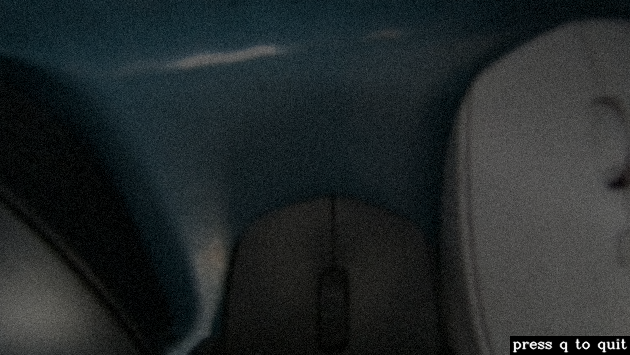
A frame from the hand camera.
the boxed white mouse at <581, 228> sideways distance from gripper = Right 50mm
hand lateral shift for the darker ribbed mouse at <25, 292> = Left 66mm
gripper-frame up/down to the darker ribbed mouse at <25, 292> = Up 42mm
